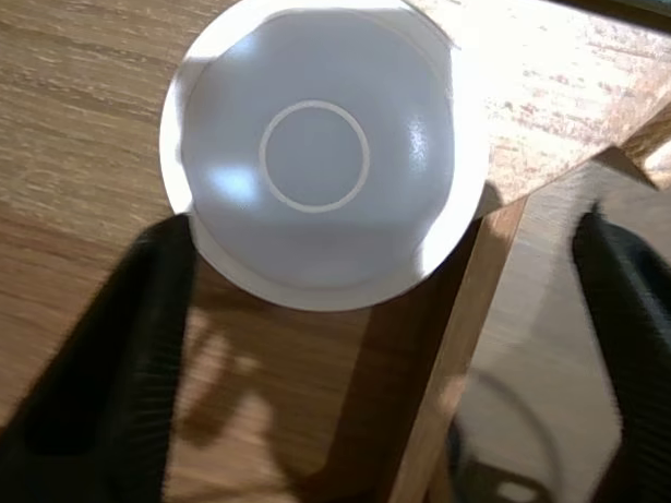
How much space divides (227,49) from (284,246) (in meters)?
0.05

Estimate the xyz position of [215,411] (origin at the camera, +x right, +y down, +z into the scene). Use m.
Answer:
(-0.062, 0.082, 0.358)

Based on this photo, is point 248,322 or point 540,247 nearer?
point 248,322

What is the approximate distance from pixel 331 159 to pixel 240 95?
2.7 centimetres

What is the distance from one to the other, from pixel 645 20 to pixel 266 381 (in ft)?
0.77

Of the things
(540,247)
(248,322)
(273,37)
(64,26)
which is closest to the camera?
(273,37)

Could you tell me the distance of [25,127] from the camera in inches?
9.30

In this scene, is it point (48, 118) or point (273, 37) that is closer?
point (273, 37)

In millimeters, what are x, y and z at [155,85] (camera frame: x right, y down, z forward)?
(-59, -54, 229)

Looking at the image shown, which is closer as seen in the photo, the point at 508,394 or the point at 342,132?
the point at 342,132

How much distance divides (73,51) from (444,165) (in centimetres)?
13.5

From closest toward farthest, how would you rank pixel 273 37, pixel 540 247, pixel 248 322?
1. pixel 273 37
2. pixel 248 322
3. pixel 540 247

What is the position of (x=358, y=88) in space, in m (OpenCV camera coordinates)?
(0.005, -0.038, 0.165)

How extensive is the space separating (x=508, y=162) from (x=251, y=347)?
0.591ft

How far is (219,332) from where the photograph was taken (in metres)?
0.35

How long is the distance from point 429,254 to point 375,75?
4.4cm

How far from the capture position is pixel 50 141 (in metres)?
0.24

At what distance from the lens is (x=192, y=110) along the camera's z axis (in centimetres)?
17.0

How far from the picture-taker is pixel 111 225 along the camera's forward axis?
0.24m

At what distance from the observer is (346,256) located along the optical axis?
173 millimetres

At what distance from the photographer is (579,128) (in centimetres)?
21.2

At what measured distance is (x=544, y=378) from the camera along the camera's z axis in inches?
34.89

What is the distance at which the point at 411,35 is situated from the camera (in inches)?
6.45
